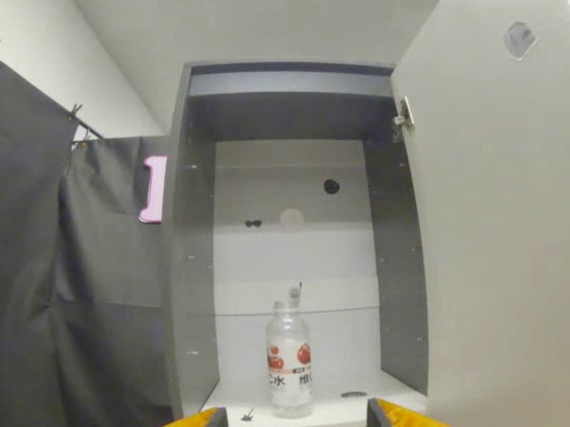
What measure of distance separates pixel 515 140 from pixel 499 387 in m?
0.295

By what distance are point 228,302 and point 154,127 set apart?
3210mm

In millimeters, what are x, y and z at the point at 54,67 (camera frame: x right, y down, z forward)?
(-1416, -1066, 1431)

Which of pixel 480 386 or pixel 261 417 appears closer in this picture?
pixel 480 386

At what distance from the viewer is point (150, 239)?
1.233 metres

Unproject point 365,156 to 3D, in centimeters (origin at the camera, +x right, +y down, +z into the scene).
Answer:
(20.8, -17.0, 80.6)

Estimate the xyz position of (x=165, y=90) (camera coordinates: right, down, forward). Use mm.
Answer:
(-1171, -1398, 2846)

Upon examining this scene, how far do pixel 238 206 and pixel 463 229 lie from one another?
533 millimetres

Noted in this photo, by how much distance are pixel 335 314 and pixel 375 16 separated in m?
2.311

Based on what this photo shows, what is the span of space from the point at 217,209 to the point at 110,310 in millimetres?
705

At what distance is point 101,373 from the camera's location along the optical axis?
3.024ft

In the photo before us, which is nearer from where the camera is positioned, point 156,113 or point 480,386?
point 480,386

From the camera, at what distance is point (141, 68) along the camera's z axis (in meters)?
2.425

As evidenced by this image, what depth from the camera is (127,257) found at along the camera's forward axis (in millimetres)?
1170

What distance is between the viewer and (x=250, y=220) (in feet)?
2.507

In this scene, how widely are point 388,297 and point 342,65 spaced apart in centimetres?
54.6

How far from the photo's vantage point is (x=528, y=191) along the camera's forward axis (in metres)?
0.243

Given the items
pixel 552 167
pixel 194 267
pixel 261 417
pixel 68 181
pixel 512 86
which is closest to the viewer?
pixel 552 167

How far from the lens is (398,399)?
0.452 m

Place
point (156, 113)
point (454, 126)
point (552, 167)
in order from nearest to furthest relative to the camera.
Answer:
point (552, 167) → point (454, 126) → point (156, 113)

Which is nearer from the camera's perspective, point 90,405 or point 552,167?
point 552,167

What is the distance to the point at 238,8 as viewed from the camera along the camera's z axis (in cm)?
183.6

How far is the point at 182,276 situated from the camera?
466 millimetres
